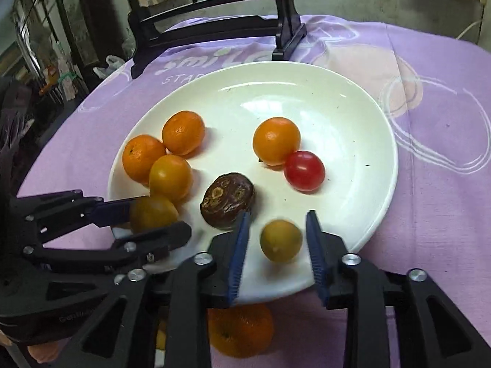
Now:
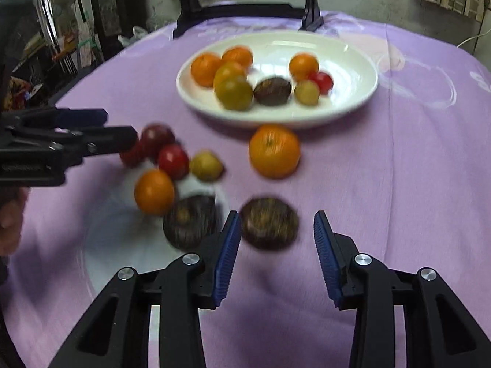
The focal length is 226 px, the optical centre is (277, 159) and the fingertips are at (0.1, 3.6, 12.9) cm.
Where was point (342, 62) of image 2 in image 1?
[338, 111]
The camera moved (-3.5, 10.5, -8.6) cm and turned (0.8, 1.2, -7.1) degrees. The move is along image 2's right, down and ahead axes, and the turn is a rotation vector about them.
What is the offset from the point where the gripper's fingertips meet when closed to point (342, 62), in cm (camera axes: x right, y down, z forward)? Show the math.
Same point in image 1: (338, 111)
Lens distortion: too large to triangulate
Depth ~ 30.2 cm
Right of the camera ~ 9.6 cm
Down from the camera ~ -14.4 cm
From the fingertips = (right, down, depth) - fingertips = (9.6, -14.4, 30.2) - (0.1, 3.6, 12.9) = (9.5, -18.0, 17.3) cm
Between the fingers? no
